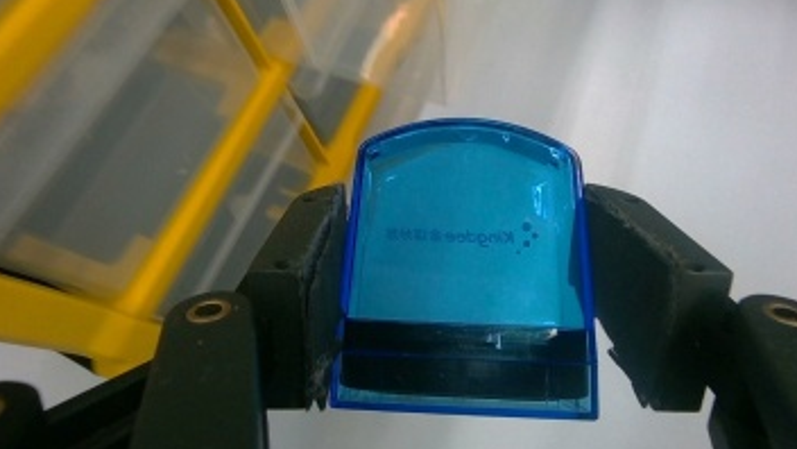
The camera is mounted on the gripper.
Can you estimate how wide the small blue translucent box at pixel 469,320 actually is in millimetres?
About 42 millimeters
